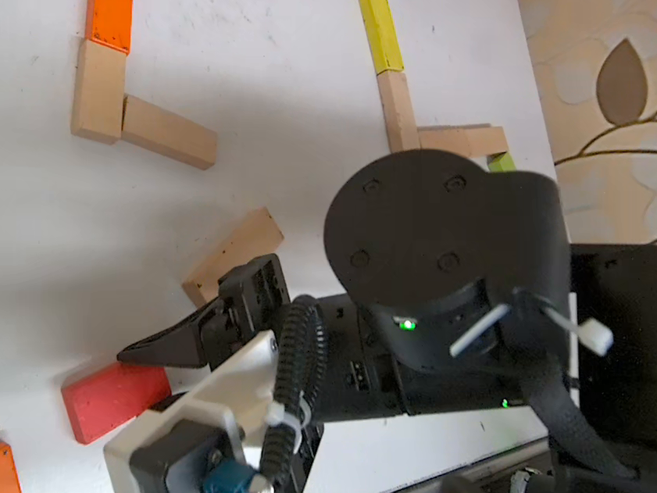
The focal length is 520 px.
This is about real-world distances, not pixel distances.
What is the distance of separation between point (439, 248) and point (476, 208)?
0.056 ft

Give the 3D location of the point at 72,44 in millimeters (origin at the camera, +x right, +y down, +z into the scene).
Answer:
(-166, -124, 306)

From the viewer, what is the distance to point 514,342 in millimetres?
197

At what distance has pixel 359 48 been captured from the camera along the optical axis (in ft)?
1.760

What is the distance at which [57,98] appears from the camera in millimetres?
293

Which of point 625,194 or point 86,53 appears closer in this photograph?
point 86,53

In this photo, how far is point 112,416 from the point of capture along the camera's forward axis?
0.282 m

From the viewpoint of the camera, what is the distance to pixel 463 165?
188mm

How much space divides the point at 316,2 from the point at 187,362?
365mm

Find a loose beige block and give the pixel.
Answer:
(241, 248)

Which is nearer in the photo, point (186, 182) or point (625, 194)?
point (186, 182)

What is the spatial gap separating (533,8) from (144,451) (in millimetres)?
894

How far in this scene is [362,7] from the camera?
552 millimetres

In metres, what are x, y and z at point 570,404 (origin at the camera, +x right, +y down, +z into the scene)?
(0.077, 0.049, 0.210)

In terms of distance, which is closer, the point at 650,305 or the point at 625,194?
the point at 650,305

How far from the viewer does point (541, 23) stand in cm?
88.1

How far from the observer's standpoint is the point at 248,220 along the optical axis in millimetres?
379

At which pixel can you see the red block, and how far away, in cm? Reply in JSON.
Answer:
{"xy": [115, 402], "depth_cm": 28.4}

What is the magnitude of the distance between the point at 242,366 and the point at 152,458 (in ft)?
0.180
